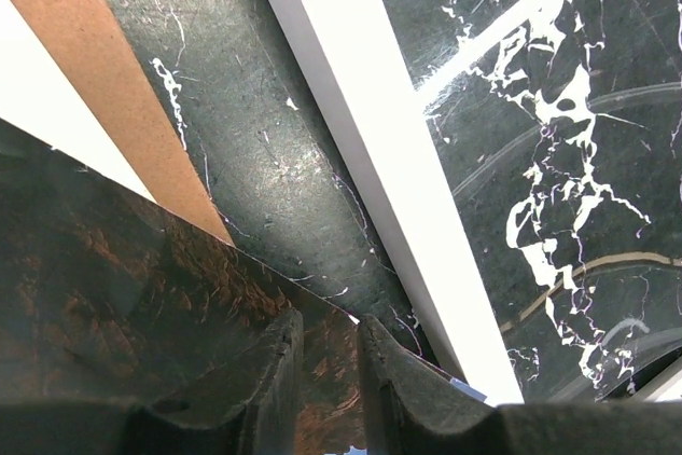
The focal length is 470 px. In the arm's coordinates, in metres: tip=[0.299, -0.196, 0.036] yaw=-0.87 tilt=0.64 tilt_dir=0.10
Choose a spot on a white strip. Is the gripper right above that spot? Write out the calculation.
White strip: at (338, 32)
Going straight down, the gripper lands at: (317, 307)
Offset right in the picture: about 0.002 m
Offset up in the picture: about 0.082 m
Picture right, in the arm's axes = (cos(yaw), sin(yaw)) = (cos(-0.87), sin(-0.87)) = (0.645, -0.764)
Picture up, in the arm's axes = (-sin(yaw), cos(yaw)) = (0.764, 0.645)
Move = offset right * picture right + offset up * picture up = 0.002 * (0.645, -0.764) + 0.082 * (0.764, 0.645) = (0.064, 0.051) m
New position = tip + move = (0.299, -0.196) + (0.064, 0.051) = (0.363, -0.145) m
Distance to move = sqrt(0.064^2 + 0.051^2) = 0.082 m
Lined up (within 0.02 m)? 0.082 >= 0.02, so no
